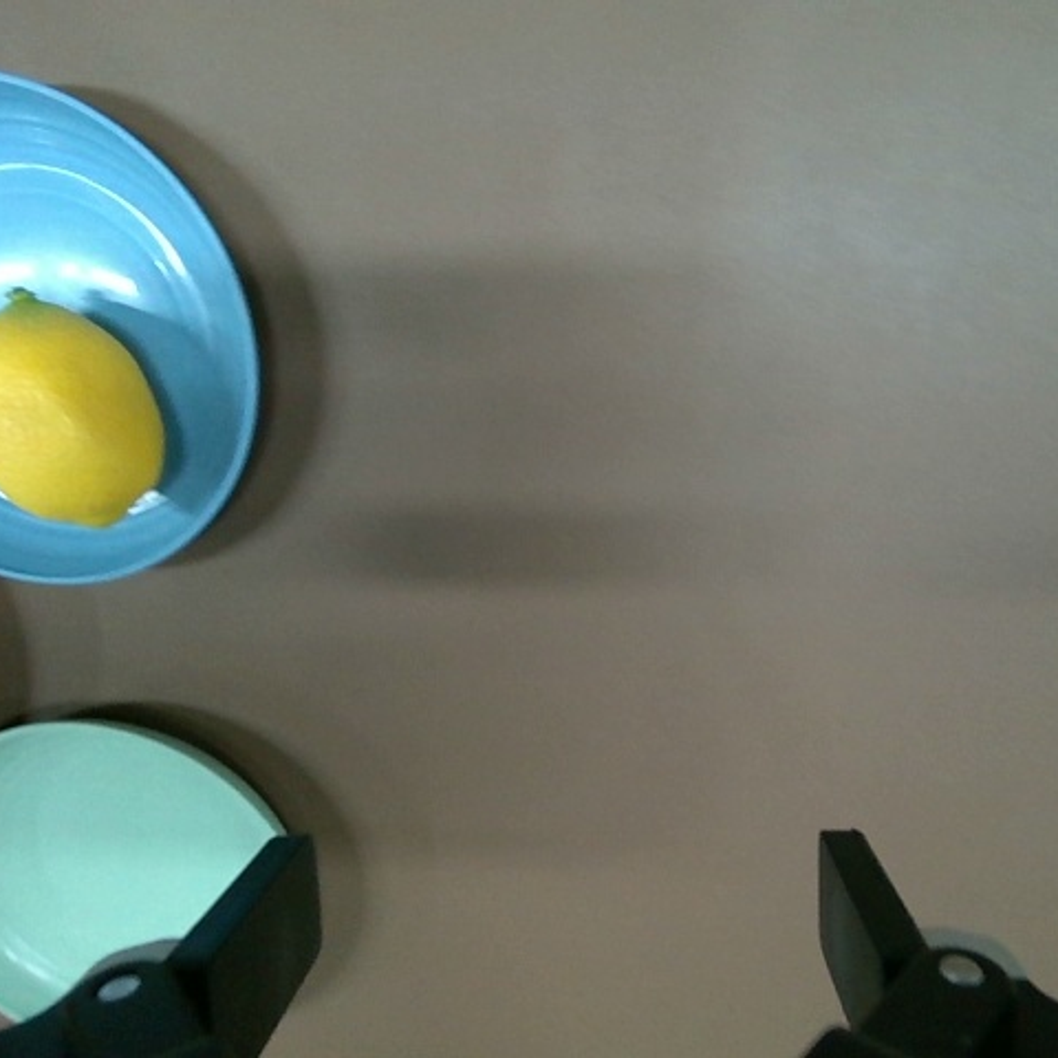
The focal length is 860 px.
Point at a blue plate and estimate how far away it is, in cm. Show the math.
Pixel: (40, 197)
Endpoints: (87, 106), (87, 580)
Apparent size = 580 - 106 = 474 px
Real size ≈ 18.9 cm
Depth = focal length · real size / apparent size = 860 · 18.9 / 474 = 34.3 cm
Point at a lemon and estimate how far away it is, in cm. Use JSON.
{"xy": [56, 406], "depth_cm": 30.3}
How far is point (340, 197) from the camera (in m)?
0.334
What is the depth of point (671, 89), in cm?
31.5
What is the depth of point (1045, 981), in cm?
42.5
